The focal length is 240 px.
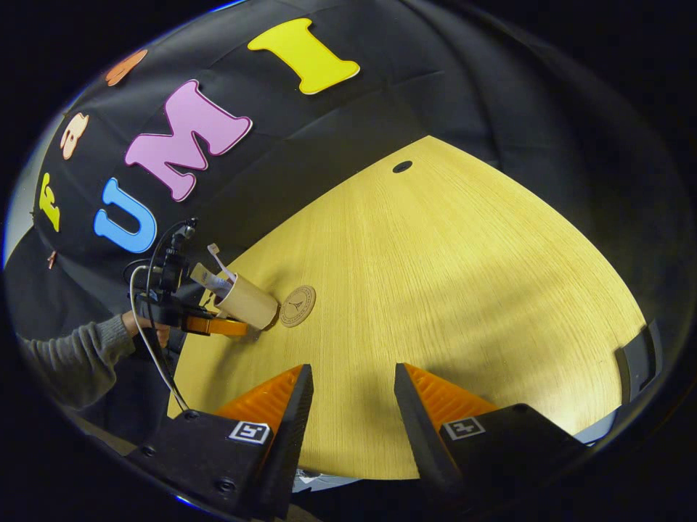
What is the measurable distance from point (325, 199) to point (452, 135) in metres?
0.452

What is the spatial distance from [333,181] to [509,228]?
557 mm

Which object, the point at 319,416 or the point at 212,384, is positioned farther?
the point at 212,384

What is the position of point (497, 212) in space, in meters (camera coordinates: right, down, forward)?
(0.189, -0.072, 0.246)

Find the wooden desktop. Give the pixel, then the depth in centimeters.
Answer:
(457, 289), 22.5 centimeters

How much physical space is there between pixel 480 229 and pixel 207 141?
0.682 meters

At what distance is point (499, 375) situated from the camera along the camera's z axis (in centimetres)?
13.9

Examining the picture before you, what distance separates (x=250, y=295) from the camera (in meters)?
0.382

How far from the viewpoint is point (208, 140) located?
473 mm

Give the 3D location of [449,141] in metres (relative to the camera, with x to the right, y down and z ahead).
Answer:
(0.303, -0.408, 0.566)

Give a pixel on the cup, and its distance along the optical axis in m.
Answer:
(247, 301), 0.373 m

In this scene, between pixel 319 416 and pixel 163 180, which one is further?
pixel 163 180

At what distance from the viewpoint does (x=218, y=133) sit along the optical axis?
0.466 m

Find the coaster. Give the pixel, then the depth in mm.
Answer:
[298,305], 391 mm

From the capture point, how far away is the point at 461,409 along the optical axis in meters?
0.079

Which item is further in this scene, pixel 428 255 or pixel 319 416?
pixel 428 255

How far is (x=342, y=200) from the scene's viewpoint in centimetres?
58.0

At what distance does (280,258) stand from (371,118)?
49.6 centimetres

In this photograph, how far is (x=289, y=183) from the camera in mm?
652

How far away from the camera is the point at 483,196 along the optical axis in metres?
0.279
